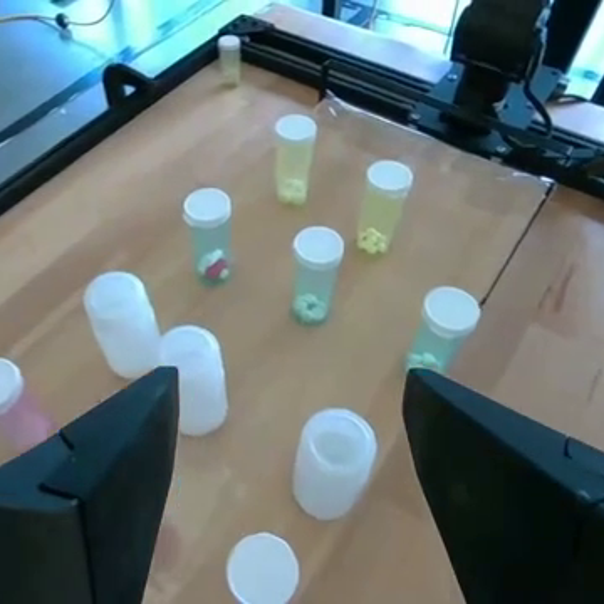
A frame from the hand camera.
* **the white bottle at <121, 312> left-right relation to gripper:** left
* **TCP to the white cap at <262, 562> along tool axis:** 6 cm
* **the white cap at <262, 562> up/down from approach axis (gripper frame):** down 10 cm
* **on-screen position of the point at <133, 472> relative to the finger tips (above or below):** below
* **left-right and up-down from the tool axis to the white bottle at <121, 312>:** left 7 cm and down 4 cm
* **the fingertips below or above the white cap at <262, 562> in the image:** above
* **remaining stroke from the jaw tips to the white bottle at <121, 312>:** 16 cm
